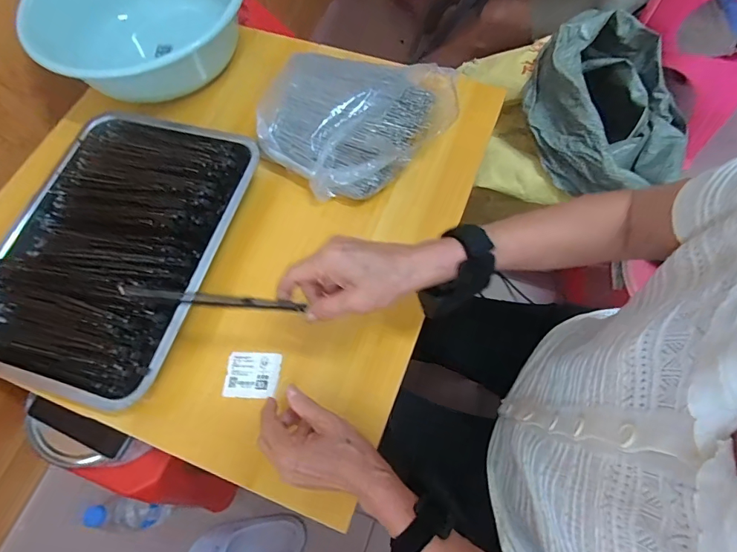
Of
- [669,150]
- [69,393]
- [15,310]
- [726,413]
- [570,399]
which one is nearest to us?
[726,413]

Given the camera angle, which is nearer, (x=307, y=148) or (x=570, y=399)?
(x=570, y=399)

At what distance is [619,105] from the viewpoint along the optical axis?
30.61 inches

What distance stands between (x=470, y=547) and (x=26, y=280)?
0.532 metres

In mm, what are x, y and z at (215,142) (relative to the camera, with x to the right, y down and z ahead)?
(-193, -169, 549)

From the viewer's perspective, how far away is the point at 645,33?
0.742m

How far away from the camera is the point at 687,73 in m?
0.893

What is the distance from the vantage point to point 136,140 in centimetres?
55.9

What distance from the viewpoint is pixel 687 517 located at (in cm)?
20.0

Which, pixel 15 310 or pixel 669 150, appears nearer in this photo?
pixel 15 310

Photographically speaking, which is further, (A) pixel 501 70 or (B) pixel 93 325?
(A) pixel 501 70

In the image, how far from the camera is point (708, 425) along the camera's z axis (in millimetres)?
192

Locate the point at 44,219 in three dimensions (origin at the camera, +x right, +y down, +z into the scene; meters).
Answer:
(-0.395, -0.069, 0.539)

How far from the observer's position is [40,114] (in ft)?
2.272

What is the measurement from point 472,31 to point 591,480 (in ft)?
3.088

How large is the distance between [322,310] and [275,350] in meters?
0.145

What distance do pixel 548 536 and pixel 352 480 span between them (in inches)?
6.48

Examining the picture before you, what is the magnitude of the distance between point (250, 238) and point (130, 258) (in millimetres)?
157

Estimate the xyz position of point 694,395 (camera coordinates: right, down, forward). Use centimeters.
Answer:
(15.8, 5.8, 19.7)

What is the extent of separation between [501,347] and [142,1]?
0.732 m

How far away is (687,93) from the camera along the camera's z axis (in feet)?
3.062

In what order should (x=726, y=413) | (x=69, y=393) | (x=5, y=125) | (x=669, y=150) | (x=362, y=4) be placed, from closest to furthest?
1. (x=726, y=413)
2. (x=69, y=393)
3. (x=5, y=125)
4. (x=669, y=150)
5. (x=362, y=4)

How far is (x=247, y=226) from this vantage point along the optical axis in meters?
0.594
